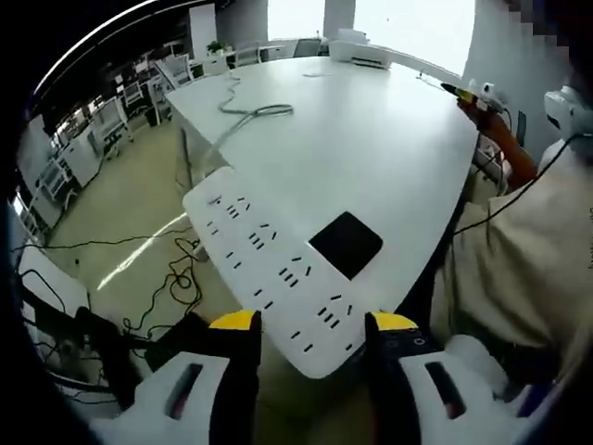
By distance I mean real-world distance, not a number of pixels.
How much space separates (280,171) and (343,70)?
81.5 cm

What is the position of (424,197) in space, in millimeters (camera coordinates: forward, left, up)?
(213, -145, 32)

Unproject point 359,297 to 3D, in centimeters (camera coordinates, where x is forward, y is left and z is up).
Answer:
(13.0, -3.6, -5.4)

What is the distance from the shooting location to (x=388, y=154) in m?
0.26

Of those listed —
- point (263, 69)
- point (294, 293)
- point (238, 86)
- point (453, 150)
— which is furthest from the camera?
point (263, 69)

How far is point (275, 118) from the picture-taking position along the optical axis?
322 millimetres

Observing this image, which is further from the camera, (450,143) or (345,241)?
(450,143)

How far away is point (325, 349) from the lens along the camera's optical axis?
11.1 cm

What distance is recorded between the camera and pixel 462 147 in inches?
12.48

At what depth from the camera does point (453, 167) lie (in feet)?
0.86

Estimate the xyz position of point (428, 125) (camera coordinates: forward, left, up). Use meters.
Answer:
(0.358, -0.283, 0.230)

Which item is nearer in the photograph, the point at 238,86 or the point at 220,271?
the point at 220,271

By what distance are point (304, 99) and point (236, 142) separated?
0.23m

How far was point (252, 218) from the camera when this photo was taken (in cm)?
17.0

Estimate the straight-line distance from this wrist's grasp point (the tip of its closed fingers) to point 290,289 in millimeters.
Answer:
16

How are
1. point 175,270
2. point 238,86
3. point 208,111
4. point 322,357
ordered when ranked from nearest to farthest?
point 322,357, point 208,111, point 238,86, point 175,270

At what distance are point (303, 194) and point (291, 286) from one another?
0.343 ft

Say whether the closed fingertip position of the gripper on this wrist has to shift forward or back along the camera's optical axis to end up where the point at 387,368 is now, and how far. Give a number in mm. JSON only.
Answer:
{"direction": "back", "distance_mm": 75}

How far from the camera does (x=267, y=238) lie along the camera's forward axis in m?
0.16

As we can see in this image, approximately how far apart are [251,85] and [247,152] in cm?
43.3

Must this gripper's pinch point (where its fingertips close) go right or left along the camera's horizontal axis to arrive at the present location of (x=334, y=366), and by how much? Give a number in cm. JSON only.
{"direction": "right", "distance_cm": 2.0}

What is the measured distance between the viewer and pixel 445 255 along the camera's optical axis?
1.123 feet

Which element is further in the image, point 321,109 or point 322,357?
point 321,109

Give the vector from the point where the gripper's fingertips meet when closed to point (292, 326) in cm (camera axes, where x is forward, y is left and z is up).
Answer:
(-0.4, 0.9, -2.2)

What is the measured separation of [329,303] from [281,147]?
0.705 feet

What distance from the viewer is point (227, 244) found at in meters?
0.16

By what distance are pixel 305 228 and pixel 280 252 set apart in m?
0.04
